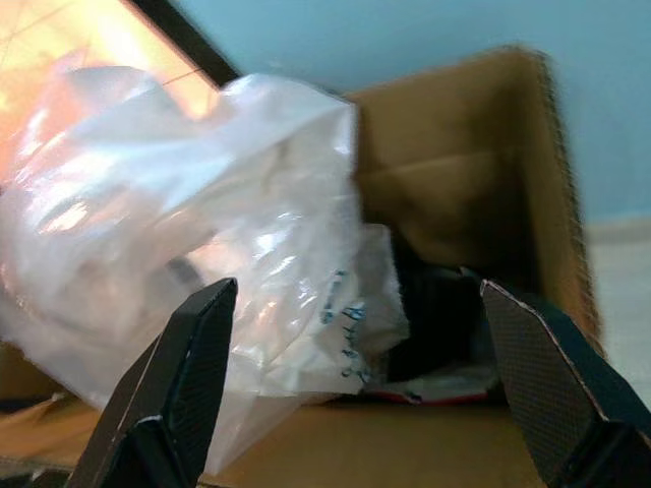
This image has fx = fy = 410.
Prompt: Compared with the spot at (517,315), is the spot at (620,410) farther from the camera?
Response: no

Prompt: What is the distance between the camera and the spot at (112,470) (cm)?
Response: 6.1

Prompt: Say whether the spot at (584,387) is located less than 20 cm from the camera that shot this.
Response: yes

